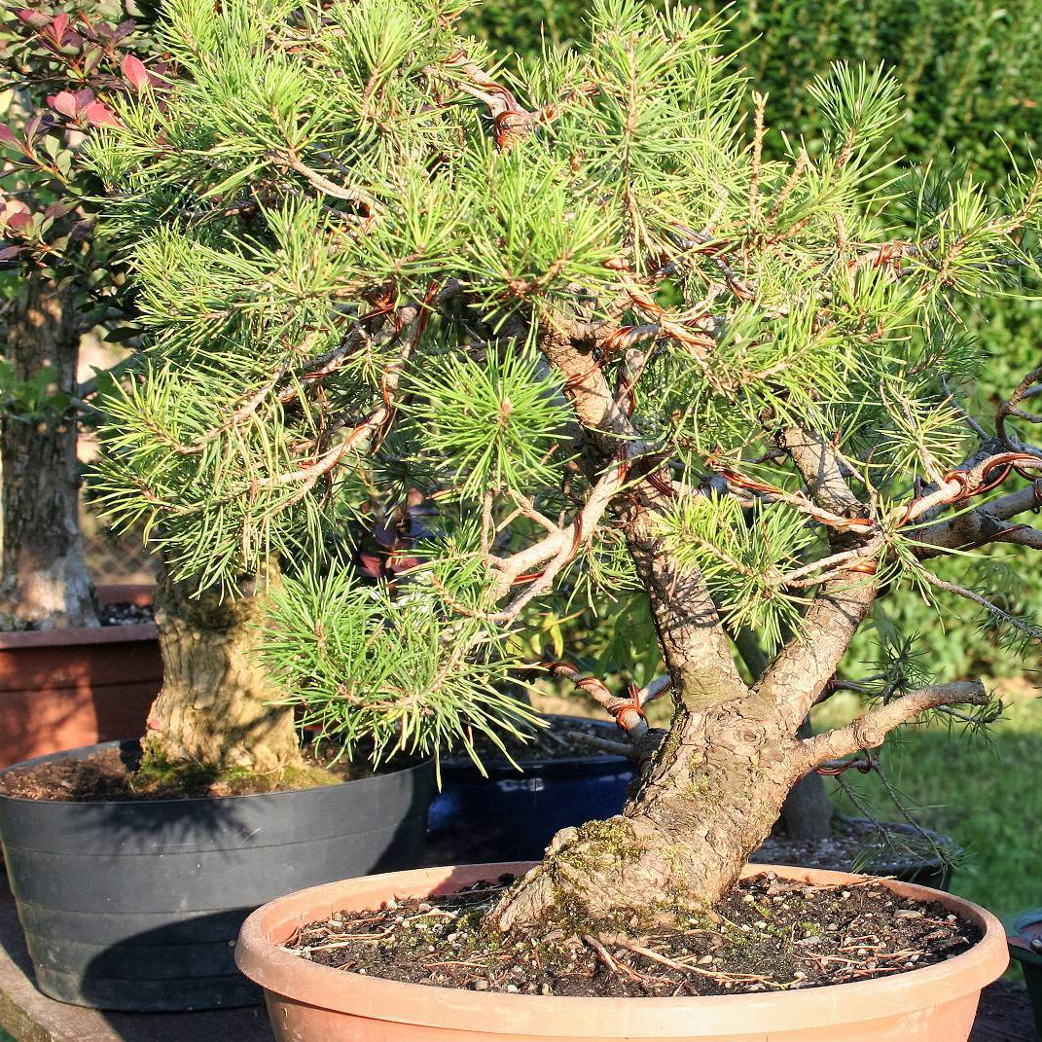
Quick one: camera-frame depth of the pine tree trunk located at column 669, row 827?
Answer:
1107 millimetres
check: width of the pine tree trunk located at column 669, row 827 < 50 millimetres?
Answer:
no
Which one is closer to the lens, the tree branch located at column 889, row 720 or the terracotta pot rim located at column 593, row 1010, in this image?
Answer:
the terracotta pot rim
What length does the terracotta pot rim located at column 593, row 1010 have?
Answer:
337 millimetres
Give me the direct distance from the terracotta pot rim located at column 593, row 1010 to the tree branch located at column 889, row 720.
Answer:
262 millimetres
